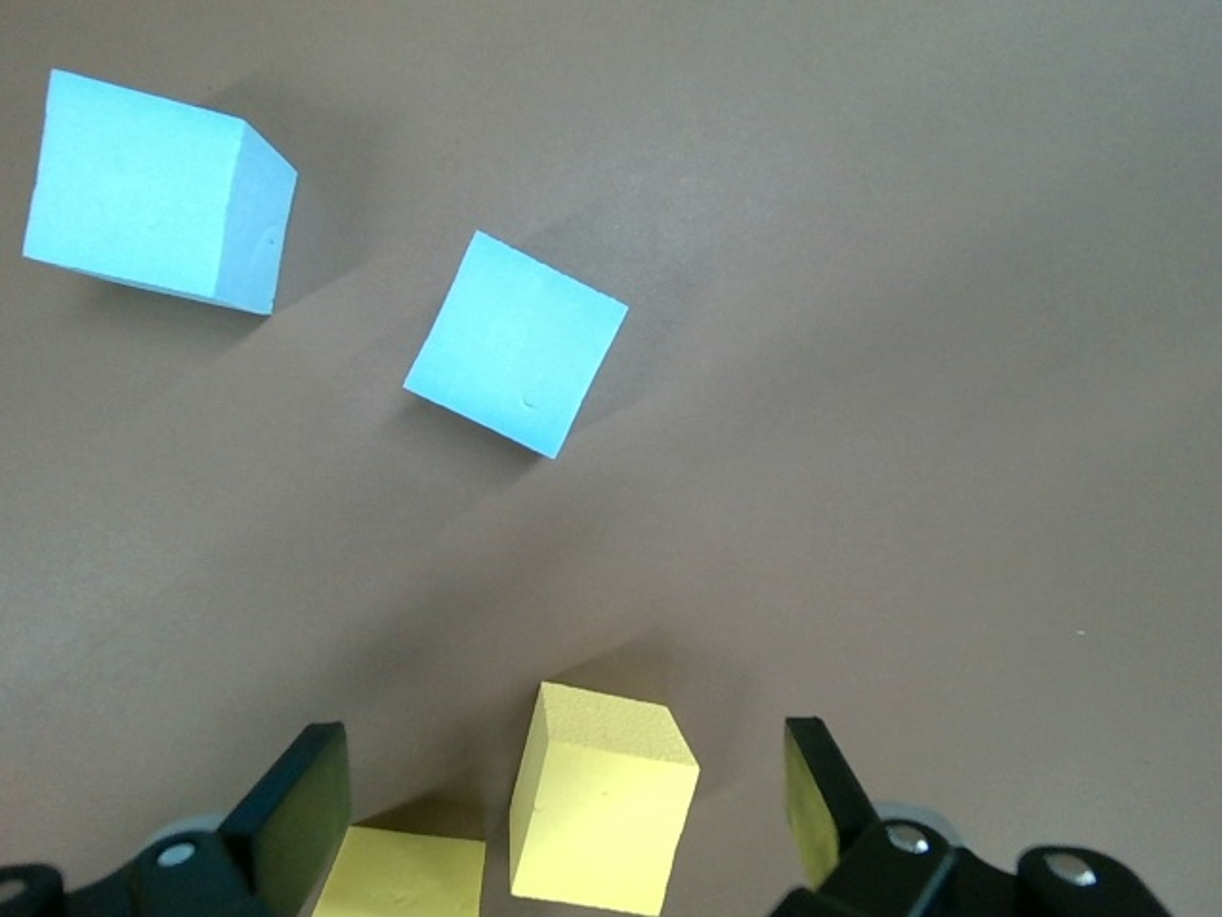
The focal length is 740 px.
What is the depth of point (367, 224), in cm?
30.6
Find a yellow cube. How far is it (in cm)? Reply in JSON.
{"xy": [608, 772], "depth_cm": 27.8}
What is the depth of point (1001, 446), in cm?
34.8
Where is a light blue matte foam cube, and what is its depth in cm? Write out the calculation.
Pixel: (163, 195)
Edge pixels: (140, 285), (181, 104)
Size in the image = sqrt((181 - 140)^2 + (285 - 104)^2) = 186 px
Real size: about 6.1 cm
Depth = focal length * real size / size in the image = 740 * 6.1 / 186 = 24.3 cm
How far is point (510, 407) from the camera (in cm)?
26.4
